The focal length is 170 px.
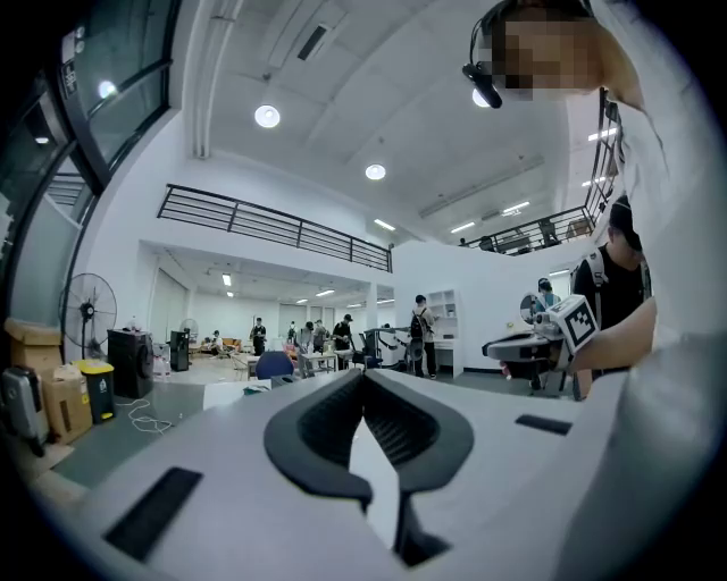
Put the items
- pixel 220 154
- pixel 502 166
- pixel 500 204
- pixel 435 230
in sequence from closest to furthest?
pixel 220 154, pixel 502 166, pixel 500 204, pixel 435 230

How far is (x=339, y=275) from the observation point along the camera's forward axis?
415.9cm

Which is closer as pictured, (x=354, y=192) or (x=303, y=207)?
(x=303, y=207)

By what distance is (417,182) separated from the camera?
187.47 inches

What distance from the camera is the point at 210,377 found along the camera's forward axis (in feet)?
8.972

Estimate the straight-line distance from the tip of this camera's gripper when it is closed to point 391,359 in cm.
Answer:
381.8

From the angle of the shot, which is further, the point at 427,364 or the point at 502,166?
the point at 502,166

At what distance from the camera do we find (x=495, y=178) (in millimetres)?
4061

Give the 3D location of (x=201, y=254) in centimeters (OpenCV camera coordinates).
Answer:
(-303.4, -61.6, 256.8)

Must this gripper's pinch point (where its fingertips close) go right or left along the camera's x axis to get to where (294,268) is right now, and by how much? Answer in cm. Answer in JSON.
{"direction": "left", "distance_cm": 140.0}

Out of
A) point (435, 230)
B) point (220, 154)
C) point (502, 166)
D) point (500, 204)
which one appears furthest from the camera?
point (435, 230)

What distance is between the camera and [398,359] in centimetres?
371.0

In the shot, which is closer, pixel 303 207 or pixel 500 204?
pixel 303 207

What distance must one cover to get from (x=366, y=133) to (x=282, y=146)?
214.0 centimetres

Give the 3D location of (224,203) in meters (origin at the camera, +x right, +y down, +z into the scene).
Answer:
(-2.771, -1.703, 2.760)

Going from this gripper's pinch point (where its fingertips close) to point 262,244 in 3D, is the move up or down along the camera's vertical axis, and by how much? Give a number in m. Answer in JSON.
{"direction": "up", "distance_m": 0.893}

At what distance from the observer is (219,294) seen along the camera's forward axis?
4.993m

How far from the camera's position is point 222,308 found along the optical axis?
4.972m

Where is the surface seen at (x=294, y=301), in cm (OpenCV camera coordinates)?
(-242.6, 53.7, 612.5)

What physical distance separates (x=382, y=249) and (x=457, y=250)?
7.318 feet

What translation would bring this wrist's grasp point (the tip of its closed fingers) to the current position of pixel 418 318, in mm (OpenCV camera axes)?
(1182, 591, 3259)

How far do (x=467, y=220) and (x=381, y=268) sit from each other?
430.7 cm

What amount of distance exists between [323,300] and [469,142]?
6540 millimetres

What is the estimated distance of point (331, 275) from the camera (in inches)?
158.91

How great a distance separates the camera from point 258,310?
5.726 m

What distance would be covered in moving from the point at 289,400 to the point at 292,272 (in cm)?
416.1

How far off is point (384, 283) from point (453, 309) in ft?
6.932
